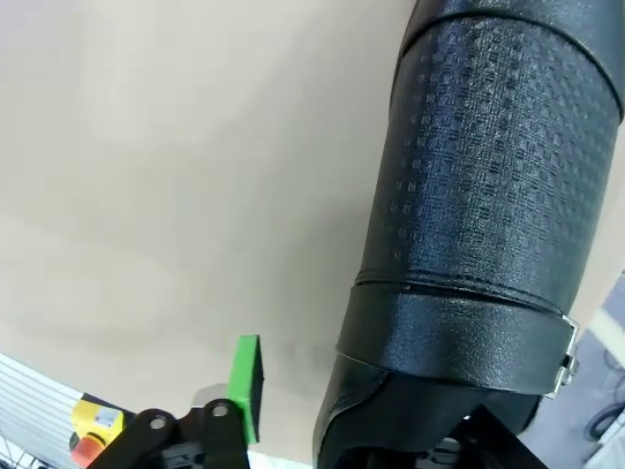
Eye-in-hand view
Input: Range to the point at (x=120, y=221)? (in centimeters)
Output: roughly 19.5 centimeters
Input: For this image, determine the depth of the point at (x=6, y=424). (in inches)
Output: roughly 25.7 inches
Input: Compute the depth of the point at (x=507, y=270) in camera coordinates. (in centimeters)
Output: roughly 10.0 centimeters
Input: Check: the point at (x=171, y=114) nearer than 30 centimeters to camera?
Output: yes
